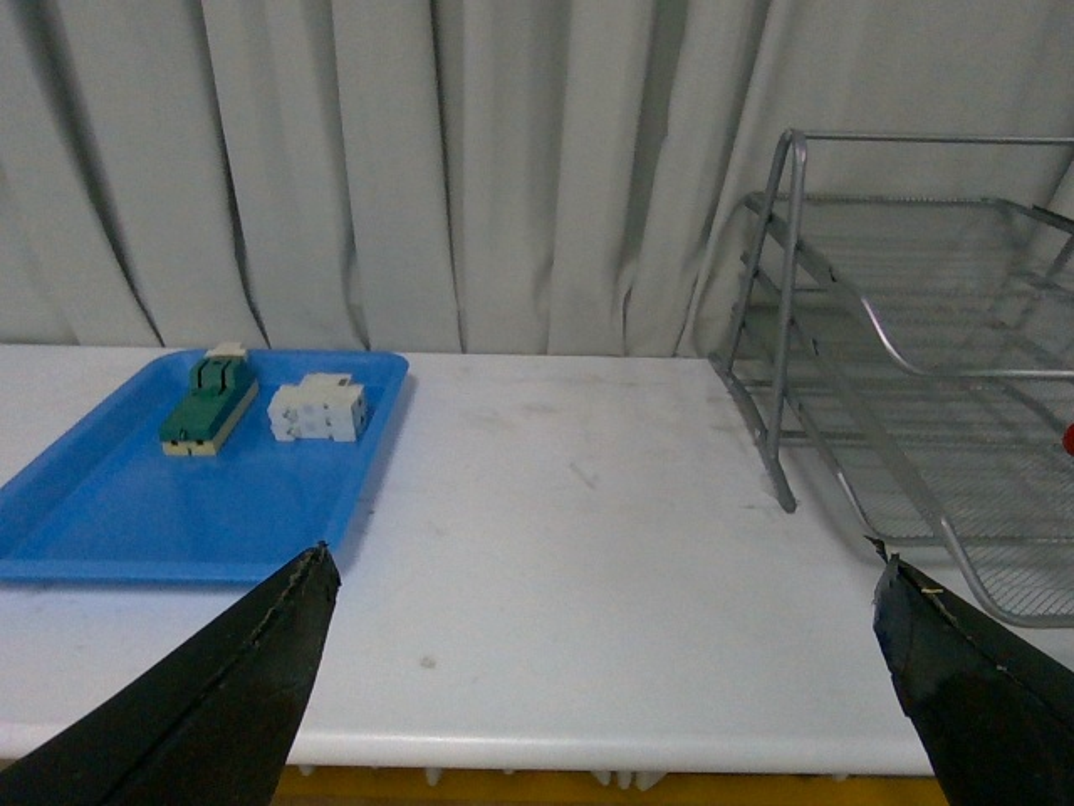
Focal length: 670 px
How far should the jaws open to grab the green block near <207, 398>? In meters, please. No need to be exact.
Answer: The width across the green block near <207, 398> works out to 0.05 m.
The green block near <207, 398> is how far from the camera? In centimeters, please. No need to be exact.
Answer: The depth of the green block near <207, 398> is 60 cm.
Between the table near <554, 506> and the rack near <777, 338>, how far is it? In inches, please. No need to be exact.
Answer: Between the rack near <777, 338> and the table near <554, 506>, the distance is 9 in.
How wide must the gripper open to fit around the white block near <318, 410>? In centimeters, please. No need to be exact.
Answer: Edge to edge, the white block near <318, 410> spans 8 cm.
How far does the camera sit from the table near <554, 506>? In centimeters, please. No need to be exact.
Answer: Relative to the camera, the table near <554, 506> sits at a depth of 53 cm.
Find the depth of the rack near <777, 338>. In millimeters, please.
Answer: Measured from the camera, the rack near <777, 338> is 538 mm away.
